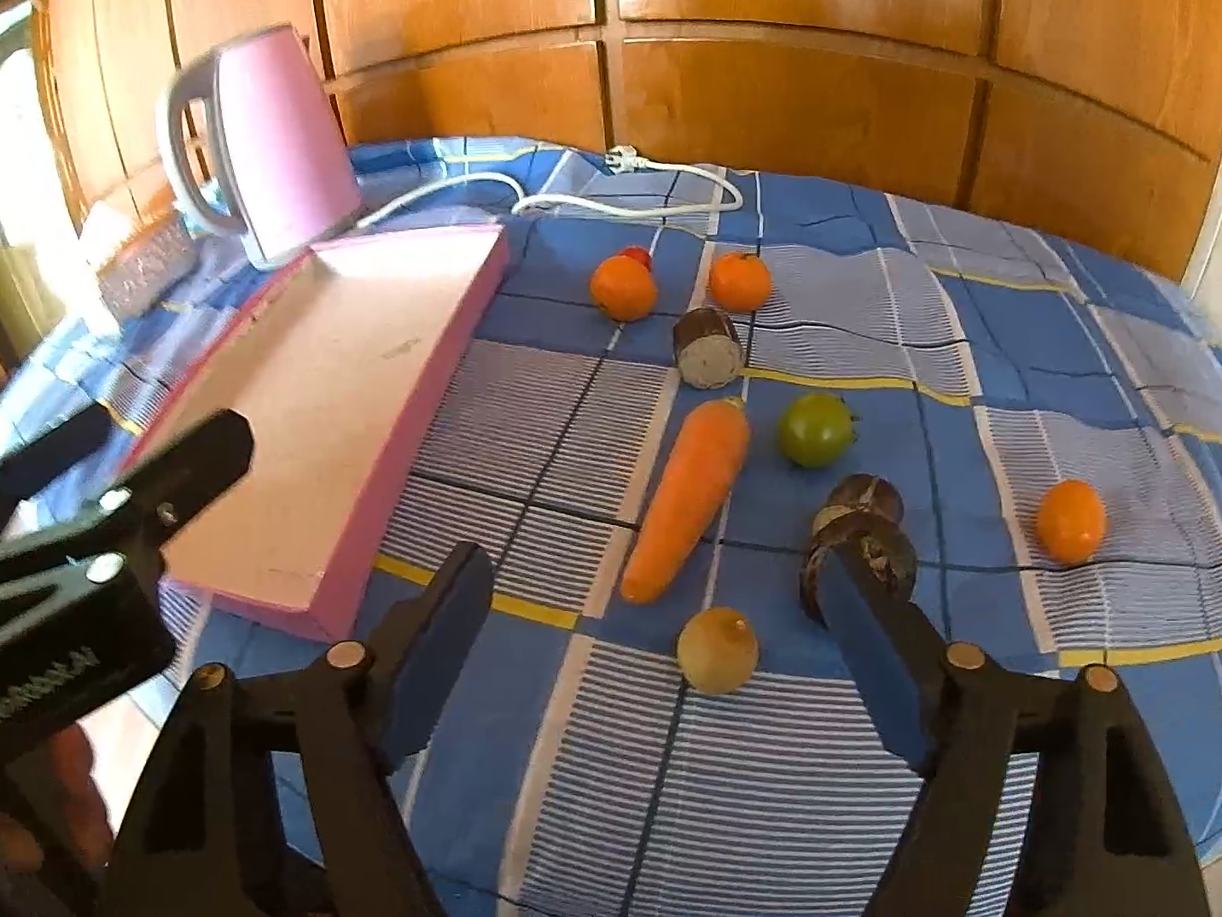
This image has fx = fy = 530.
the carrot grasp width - 2.4 cm
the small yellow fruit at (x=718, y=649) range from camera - 14.3 cm
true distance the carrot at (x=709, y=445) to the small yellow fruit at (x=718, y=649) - 8.1 cm
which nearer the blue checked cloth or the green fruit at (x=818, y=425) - the green fruit
